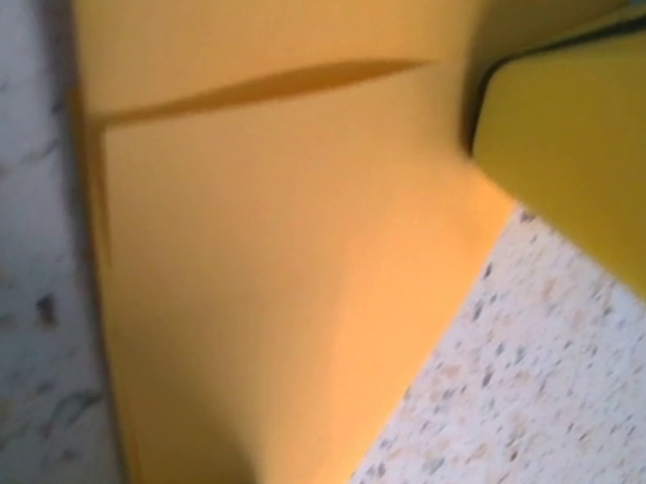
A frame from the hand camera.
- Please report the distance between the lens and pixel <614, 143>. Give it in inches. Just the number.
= 3.2
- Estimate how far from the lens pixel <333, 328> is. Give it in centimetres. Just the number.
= 9.0
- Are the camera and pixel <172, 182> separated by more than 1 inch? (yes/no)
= Yes
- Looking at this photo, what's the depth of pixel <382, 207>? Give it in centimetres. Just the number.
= 9.0
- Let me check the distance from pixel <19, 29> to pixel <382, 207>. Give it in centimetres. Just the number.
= 5.0
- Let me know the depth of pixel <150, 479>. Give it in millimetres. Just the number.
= 76
